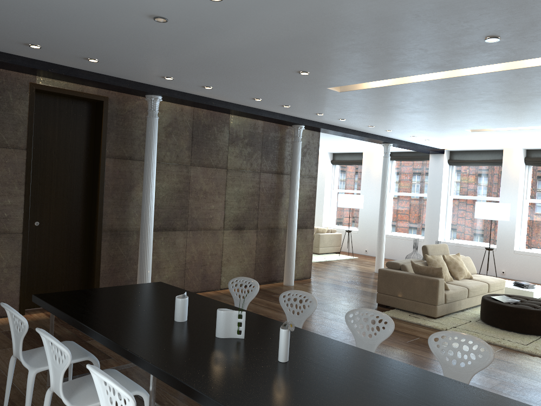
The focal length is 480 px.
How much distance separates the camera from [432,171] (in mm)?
12442

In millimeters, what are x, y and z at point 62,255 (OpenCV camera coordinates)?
(-2754, 689, 6356)

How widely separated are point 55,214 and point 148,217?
3.87ft

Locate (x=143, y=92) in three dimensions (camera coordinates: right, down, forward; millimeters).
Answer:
(-1683, -1467, 6383)

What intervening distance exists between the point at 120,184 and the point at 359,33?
4062mm

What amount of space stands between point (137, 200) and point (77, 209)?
0.81m

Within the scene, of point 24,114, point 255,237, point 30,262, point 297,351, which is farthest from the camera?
point 255,237

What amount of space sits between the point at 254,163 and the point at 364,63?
3834mm

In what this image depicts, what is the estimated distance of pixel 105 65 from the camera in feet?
18.0

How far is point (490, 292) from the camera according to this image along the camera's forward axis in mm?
8107

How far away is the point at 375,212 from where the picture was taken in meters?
13.7

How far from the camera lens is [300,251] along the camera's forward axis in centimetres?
928

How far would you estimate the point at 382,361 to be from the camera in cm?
282

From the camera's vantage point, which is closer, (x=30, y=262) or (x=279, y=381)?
(x=279, y=381)

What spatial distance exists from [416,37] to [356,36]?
479mm

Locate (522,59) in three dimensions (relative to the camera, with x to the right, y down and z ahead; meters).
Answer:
(2.26, -1.28, 4.31)

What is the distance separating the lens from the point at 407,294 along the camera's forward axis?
23.3ft

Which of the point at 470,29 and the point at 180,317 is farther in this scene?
the point at 470,29

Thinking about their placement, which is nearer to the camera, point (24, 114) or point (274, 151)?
point (24, 114)

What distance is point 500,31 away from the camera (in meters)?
3.64

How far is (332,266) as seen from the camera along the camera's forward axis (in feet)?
36.9

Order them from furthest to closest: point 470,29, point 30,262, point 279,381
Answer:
point 30,262 → point 470,29 → point 279,381

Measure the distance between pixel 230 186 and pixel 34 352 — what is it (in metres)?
4.84
